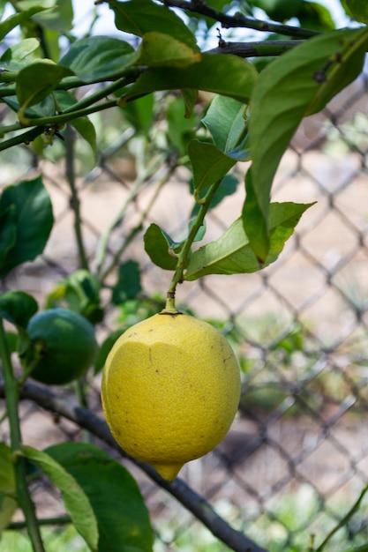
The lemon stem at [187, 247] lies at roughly 60.9 centimetres from the camera.
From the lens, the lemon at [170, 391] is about 58.2 centimetres away.
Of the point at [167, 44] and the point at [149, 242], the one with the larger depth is the point at [149, 242].
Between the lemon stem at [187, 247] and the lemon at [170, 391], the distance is 8.0 centimetres.
